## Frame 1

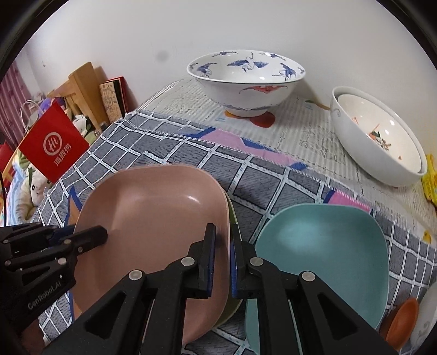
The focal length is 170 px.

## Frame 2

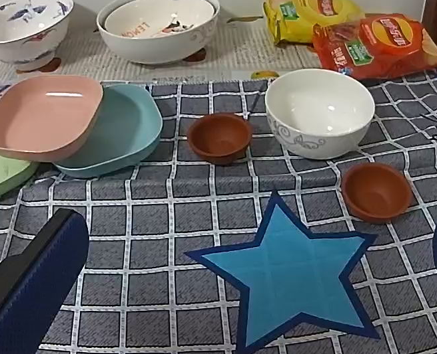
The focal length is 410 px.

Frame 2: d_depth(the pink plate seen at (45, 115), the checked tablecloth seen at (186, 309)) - 139 millimeters
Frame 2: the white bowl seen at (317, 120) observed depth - 475 millimeters
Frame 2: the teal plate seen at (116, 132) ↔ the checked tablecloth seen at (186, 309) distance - 251 millimeters
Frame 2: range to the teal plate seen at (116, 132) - 499 millimeters
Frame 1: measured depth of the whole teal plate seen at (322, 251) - 132 millimeters
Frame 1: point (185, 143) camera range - 200 millimeters
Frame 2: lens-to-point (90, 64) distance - 620 millimeters
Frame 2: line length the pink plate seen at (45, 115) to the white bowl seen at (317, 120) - 335 millimeters
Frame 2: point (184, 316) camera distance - 334 millimeters
